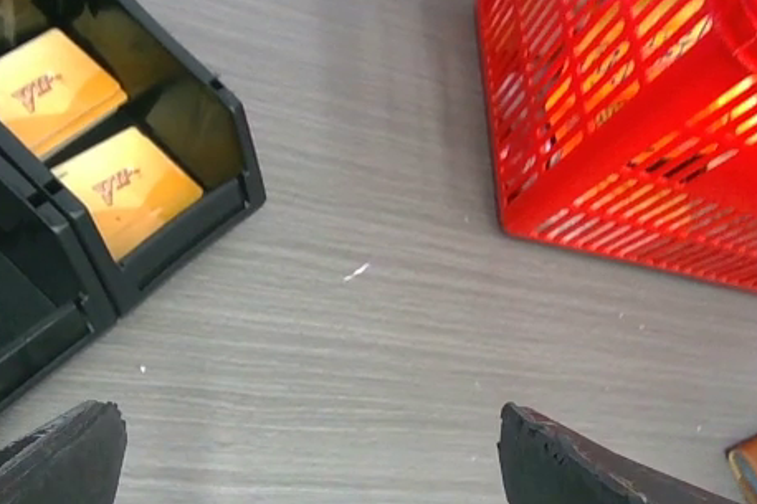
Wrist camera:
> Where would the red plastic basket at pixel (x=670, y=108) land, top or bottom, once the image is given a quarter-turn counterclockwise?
top
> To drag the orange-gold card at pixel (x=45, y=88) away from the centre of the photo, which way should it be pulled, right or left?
left
